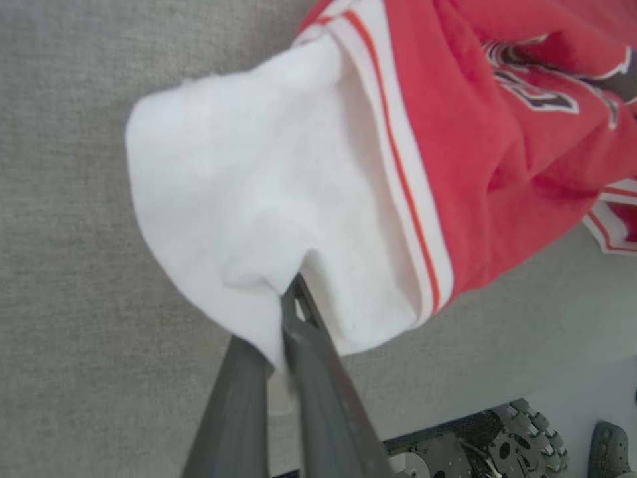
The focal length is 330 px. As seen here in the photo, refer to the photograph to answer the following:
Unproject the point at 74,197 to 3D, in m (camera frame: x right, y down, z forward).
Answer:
(-0.078, -0.013, 0.095)

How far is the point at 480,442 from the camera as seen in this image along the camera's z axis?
0.493 meters

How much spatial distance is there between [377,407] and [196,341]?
0.106 meters

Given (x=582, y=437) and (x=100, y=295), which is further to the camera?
(x=582, y=437)

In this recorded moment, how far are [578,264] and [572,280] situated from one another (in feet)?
0.034

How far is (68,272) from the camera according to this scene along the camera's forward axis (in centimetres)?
9.6

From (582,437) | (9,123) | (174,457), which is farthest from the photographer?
(582,437)

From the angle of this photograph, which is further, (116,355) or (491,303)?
(491,303)

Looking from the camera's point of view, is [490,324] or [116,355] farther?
[490,324]

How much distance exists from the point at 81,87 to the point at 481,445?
614 mm

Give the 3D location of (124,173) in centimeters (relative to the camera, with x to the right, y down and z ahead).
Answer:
(-6.4, -2.2, 10.0)

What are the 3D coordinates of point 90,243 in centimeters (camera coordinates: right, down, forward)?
(-7.5, 0.2, 9.8)

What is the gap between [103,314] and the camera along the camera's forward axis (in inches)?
4.03

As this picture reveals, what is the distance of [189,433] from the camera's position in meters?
0.122

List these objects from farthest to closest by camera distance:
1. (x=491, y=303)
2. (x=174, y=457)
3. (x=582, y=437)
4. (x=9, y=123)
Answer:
(x=582, y=437) > (x=491, y=303) > (x=174, y=457) > (x=9, y=123)

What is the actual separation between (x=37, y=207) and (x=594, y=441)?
1.202 meters

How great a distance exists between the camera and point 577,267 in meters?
0.212

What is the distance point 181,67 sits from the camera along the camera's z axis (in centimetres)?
10.5

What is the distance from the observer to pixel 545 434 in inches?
19.57

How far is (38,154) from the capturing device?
0.295 feet

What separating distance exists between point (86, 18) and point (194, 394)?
0.137 meters

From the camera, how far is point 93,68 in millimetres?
94
